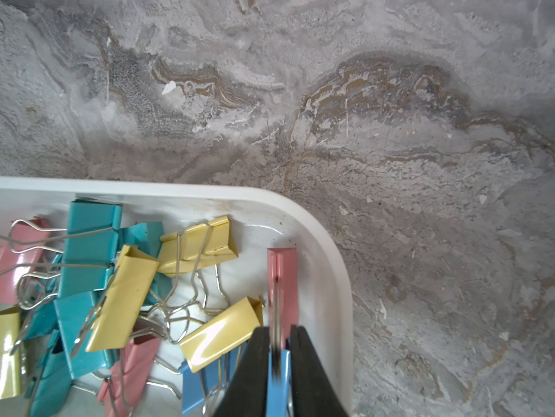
Q: From the camera, how far is the surface at (269, 84)?
A: Maybe 0.175 m.
Q: Estimate the true distance between the surface at (269, 84) and the surface at (108, 225).
A: Estimated: 0.140 m.
Q: Distance, the surface at (461, 78) to the surface at (374, 396)?
A: Just about 0.220 m.
Q: checking depth order, the surface at (93, 254) or the surface at (461, 78) nearer the camera?
A: The surface at (93, 254), it seems.
